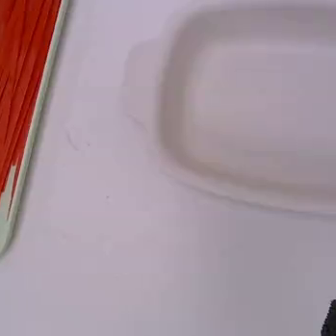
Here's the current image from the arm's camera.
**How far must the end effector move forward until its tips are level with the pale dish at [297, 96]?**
The pale dish at [297, 96]: 21.6 cm.

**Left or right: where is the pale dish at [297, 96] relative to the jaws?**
Right!

